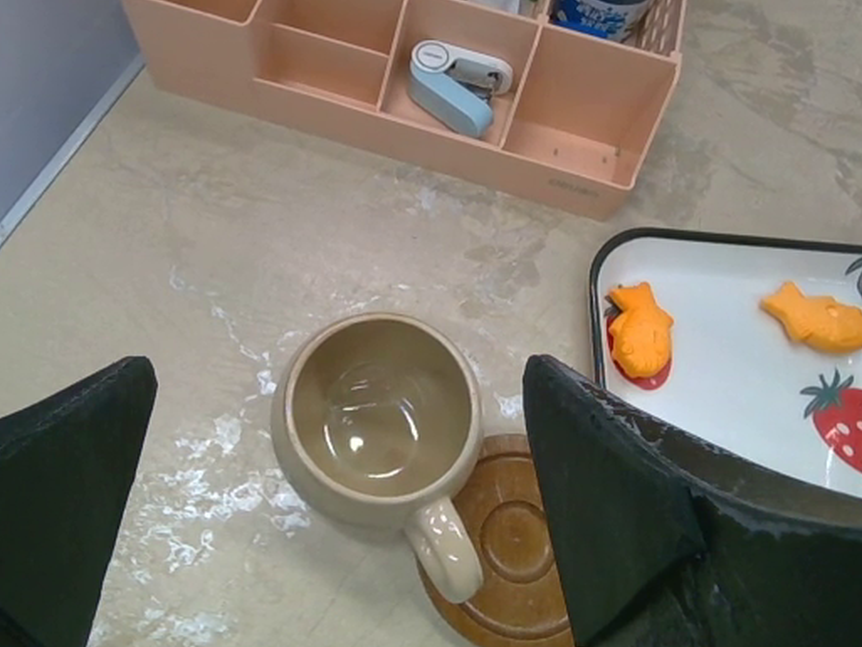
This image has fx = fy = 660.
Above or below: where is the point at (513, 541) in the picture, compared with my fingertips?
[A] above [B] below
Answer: [B] below
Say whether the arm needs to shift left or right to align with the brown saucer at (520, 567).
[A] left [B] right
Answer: [B] right
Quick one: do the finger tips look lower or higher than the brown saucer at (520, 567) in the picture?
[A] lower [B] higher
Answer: [B] higher
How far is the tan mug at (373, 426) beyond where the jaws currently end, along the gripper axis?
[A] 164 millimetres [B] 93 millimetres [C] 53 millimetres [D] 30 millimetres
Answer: [B] 93 millimetres
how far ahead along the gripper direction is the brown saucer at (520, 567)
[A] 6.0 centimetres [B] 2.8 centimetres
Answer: [B] 2.8 centimetres
